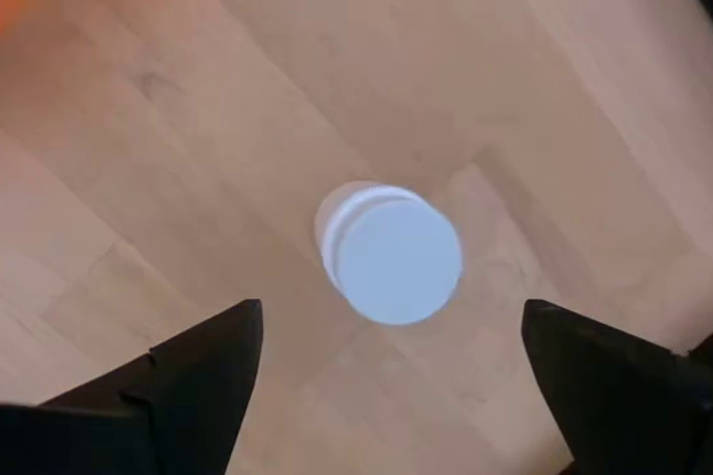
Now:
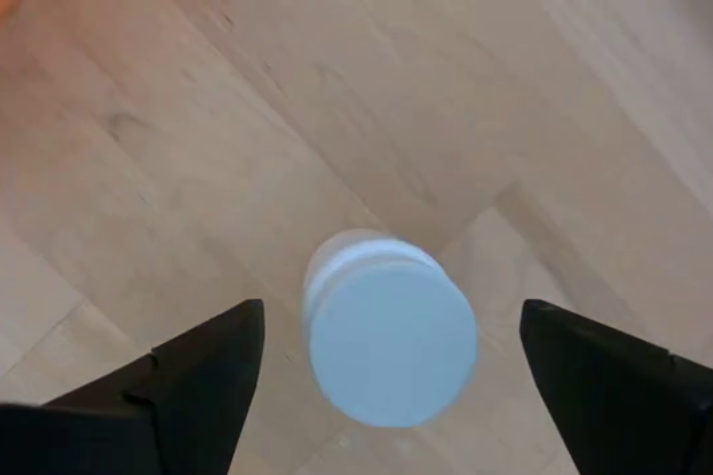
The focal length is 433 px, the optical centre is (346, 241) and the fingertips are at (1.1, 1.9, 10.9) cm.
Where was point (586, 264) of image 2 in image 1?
[547, 215]
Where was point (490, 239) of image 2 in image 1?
[468, 192]
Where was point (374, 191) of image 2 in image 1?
[371, 147]
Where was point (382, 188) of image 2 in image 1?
[378, 145]
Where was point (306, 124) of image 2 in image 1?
[313, 89]
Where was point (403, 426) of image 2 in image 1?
[406, 322]
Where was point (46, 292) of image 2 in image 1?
[86, 232]
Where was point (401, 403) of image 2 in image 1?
[404, 305]
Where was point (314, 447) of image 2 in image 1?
[325, 359]
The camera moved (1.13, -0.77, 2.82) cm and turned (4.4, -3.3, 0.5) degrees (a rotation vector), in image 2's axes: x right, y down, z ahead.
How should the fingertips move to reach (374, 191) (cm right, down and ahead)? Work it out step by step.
Same point in image 1: (371, 147)
Lens distortion: small
Corrected for the turn = (371, 147) rotated by (-4.4, 3.3, -0.5) degrees = (395, 181)
Parallax in x = 395 - 374 = 21 px
Pixels from centre = 395 - 346 = 49 px
Depth = (focal length * move right - pixels from centre * move ahead) / parallax = (433 * 1.13 - 49 * 2.82) / 21 = (489.29 - 138.18) / 21 = 351.11 / 21 = 16.7 cm
Right of the camera = (x - centre x) * depth / focal length = (374 - 346) * 16.7 / 433 = 1.1 cm
Down from the camera = (y - centre y) * depth / focal length = (191 - 241) * 16.7 / 433 = -1.9 cm
Offset = (right, down, depth) - fingertips = (1.1, -1.9, 16.7) - (1.1, 1.9, 10.9) = (0.0, -3.8, 5.8) cm
If I closed now, would that point be between the fingertips? no
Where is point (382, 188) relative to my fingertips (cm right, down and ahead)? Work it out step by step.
Same point in image 1: (378, 145)
Lens distortion: small
Corrected for the turn = (378, 145) rotated by (-4.4, 3.3, -0.5) degrees = (402, 179)
Parallax in x = 402 - 382 = 20 px
Pixels from centre = 402 - 346 = 56 px
Depth = (focal length * move right - pixels from centre * move ahead) / parallax = (433 * 1.13 - 56 * 2.82) / 20 = (489.29 - 157.92) / 20 = 331.37 / 20 = 16.6 cm
Right of the camera = (x - centre x) * depth / focal length = (382 - 346) * 16.6 / 433 = 1.4 cm
Down from the camera = (y - centre y) * depth / focal length = (188 - 241) * 16.6 / 433 = -2.0 cm
Offset = (right, down, depth) - fingertips = (1.4, -2.0, 16.6) - (1.1, 1.9, 10.9) = (0.3, -3.9, 5.7) cm
If I closed now, would that point be between the fingertips? no
